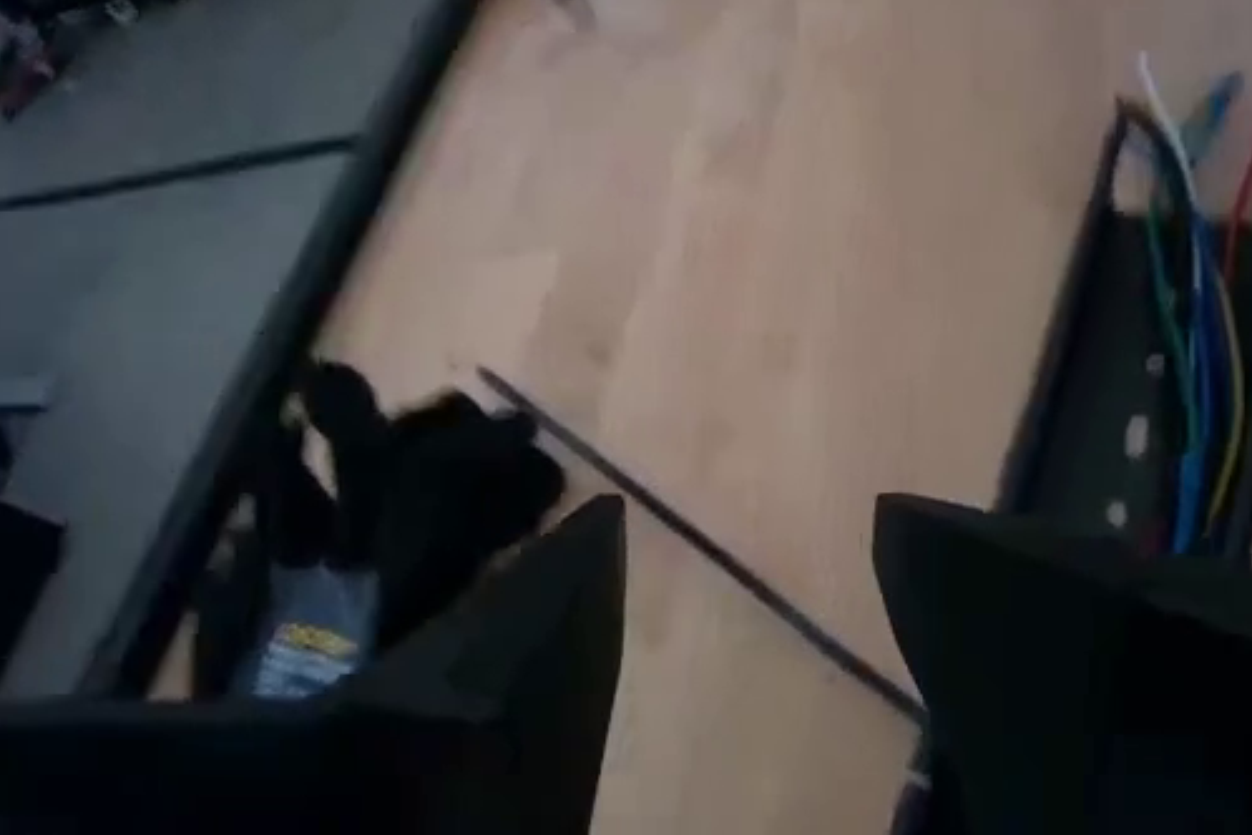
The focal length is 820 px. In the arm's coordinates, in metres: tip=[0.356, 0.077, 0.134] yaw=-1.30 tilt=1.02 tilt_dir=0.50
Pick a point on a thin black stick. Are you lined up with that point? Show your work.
Thin black stick: at (682, 534)
Going straight down, the gripper lands at: (907, 750)
Gap right in the picture ≈ -0.062 m
Gap up in the picture ≈ 0.071 m
Picture right, in the arm's axes = (cos(yaw), sin(yaw)) = (cos(-1.30), sin(-1.30)) = (0.267, -0.964)
Picture up, in the arm's axes = (-sin(yaw), cos(yaw)) = (0.964, 0.267)
Move = gap right · picture right + gap up · picture up = -0.062 · (0.267, -0.964) + 0.071 · (0.964, 0.267) = (0.052, 0.079) m
New position = tip + move = (0.356, 0.077) + (0.052, 0.079) = (0.408, 0.156) m
Distance to move = √(0.052² + 0.079²) = 0.095 m
Lined up (within 0.02 m)? 0.095 ≥ 0.02, so no
